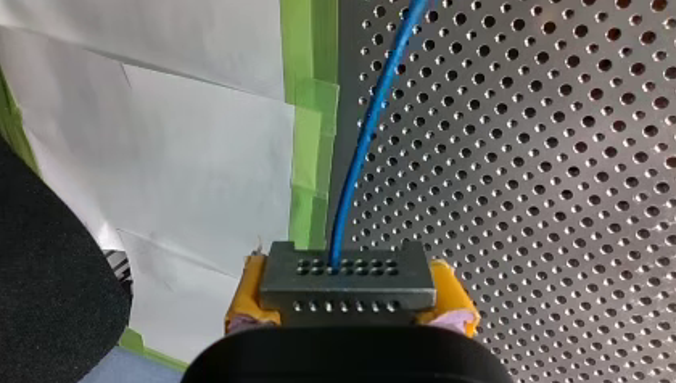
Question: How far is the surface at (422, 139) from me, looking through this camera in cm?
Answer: 40.2

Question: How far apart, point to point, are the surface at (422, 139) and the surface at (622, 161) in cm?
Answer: 14.6

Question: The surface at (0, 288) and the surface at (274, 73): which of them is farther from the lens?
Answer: surface at (0, 288)

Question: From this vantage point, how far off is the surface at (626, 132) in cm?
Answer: 34.2

